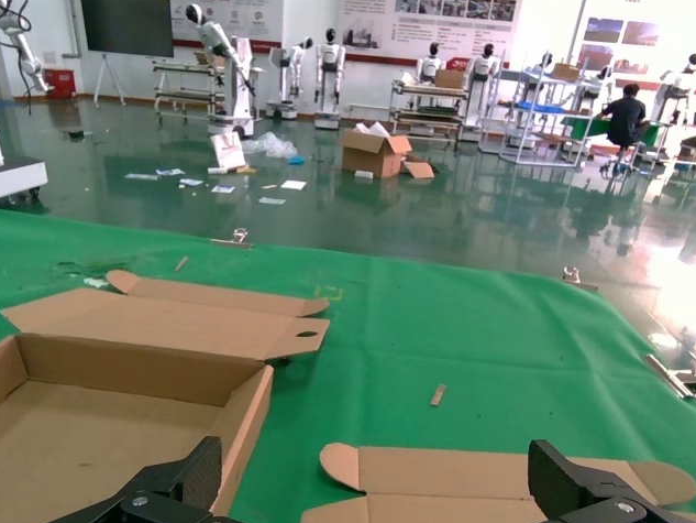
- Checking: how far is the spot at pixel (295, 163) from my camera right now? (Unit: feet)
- 14.5 feet
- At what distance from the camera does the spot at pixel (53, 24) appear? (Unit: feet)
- 17.6 feet
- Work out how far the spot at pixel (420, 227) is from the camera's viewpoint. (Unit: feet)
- 10.5 feet
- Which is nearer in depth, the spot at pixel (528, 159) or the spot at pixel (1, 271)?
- The spot at pixel (1, 271)
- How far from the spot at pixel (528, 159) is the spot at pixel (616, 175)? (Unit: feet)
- 3.2 feet
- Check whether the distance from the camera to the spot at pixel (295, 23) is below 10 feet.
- No
